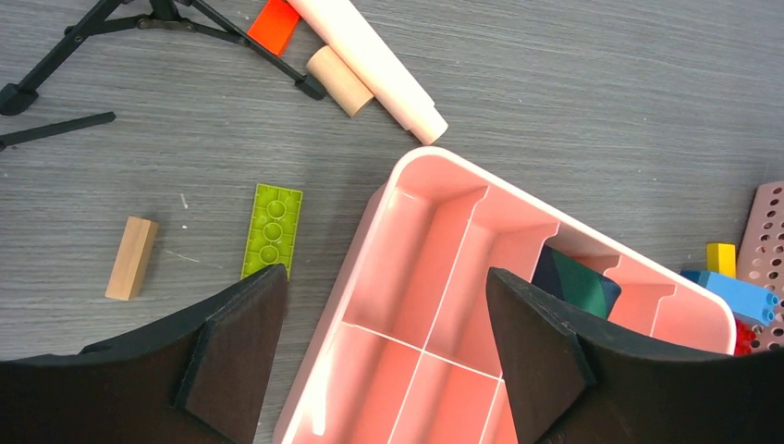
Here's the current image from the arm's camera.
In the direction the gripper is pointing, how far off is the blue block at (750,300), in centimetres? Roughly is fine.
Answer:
approximately 10 centimetres
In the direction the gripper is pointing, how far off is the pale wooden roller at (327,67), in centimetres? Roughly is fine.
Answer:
approximately 19 centimetres
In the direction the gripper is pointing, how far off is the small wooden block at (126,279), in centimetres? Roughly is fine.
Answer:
approximately 5 centimetres
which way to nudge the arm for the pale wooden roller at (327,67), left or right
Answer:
left
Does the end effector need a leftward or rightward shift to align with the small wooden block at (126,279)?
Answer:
left
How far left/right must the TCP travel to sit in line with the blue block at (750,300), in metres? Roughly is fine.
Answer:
right by 0.34 metres
